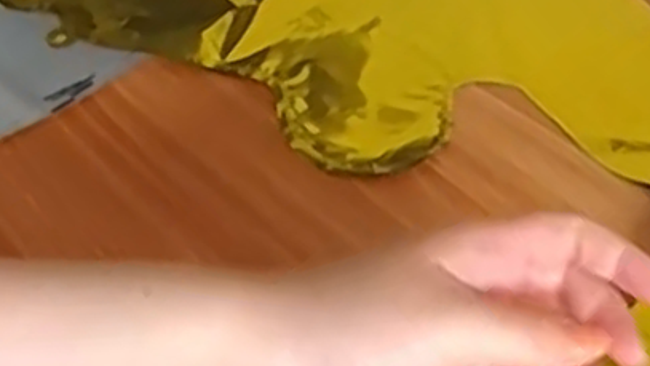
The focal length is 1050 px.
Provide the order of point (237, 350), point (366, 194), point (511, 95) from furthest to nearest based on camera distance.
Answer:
point (511, 95), point (366, 194), point (237, 350)

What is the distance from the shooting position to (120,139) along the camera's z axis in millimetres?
542

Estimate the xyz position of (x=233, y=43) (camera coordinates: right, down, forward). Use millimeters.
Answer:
(-52, -80, 595)

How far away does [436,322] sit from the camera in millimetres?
357

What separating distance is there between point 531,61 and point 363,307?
285 mm

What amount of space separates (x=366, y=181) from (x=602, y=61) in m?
0.17

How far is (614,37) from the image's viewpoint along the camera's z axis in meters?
0.61

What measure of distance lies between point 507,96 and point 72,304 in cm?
30.8

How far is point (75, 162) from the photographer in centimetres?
52.8

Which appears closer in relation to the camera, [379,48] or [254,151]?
[254,151]

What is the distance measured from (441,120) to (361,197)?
2.73 inches

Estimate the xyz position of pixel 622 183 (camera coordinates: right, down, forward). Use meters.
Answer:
(0.152, -0.001, 0.545)

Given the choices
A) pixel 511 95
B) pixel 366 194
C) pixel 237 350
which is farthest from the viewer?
pixel 511 95

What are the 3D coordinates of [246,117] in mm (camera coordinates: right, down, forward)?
(-42, -35, 554)

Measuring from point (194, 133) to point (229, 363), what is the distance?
21.1cm

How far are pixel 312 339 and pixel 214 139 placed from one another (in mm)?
210

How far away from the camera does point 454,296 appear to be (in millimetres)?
360

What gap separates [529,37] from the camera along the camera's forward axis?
0.61 m

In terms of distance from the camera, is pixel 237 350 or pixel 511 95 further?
pixel 511 95

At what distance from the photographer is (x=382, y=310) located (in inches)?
14.02

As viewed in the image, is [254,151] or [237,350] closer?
[237,350]

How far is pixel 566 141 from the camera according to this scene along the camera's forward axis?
0.56 m

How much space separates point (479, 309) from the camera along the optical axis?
14.18 inches
